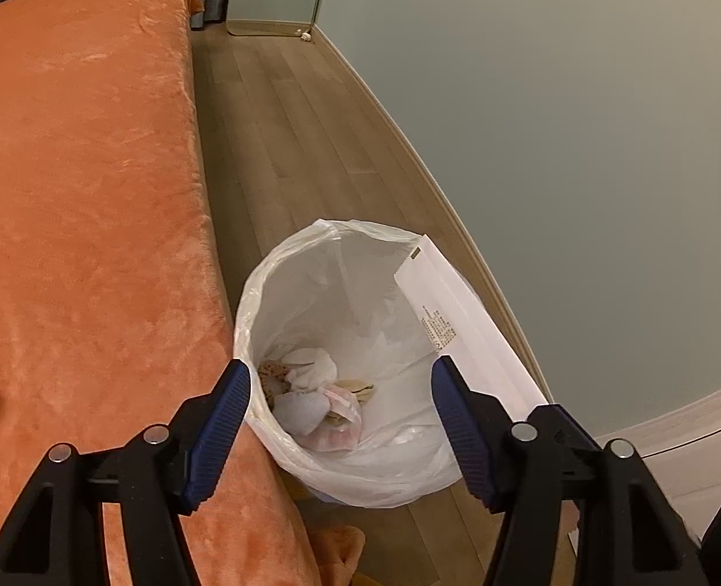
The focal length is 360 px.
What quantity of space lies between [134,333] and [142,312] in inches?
0.80

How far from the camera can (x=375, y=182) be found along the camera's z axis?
1.172 metres

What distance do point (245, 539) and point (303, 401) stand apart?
0.240 meters

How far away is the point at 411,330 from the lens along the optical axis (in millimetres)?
443

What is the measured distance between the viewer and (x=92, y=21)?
0.441 metres

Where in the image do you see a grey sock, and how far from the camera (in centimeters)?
[300, 410], 44.3 centimeters

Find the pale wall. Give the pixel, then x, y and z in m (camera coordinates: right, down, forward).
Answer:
(599,124), at (0.558, -0.371, 0.618)

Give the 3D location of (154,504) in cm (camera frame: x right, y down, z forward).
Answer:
(-4.2, 4.6, 5.6)

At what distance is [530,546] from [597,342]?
0.923 m

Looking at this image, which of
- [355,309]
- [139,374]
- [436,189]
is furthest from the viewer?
[436,189]

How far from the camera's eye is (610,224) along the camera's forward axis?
674 millimetres

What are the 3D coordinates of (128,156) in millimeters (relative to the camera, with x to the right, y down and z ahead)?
(-271, -157, 332)

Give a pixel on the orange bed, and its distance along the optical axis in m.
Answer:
(47,153), 0.291 m

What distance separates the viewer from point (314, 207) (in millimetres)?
1031

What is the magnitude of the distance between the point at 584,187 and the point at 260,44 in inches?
63.56

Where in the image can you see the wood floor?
[291, 124]

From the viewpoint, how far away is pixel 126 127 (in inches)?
13.73

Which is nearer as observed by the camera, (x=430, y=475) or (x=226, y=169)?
(x=430, y=475)

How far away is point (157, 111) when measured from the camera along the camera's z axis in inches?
15.04

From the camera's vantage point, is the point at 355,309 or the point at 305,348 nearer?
the point at 355,309

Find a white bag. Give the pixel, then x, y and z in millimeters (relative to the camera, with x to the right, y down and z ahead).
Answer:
(280,275), at (-71, -15, 310)

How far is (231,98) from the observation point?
1.153 metres
